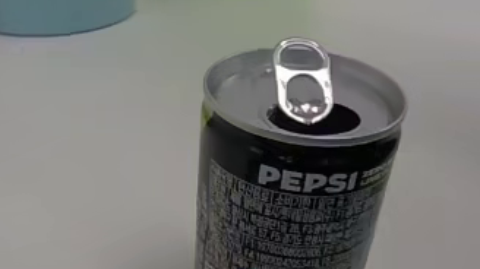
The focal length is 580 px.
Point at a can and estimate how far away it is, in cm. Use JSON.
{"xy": [296, 165], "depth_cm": 13.2}
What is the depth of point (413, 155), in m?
0.324
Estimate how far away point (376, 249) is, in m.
0.257
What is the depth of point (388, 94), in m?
0.152
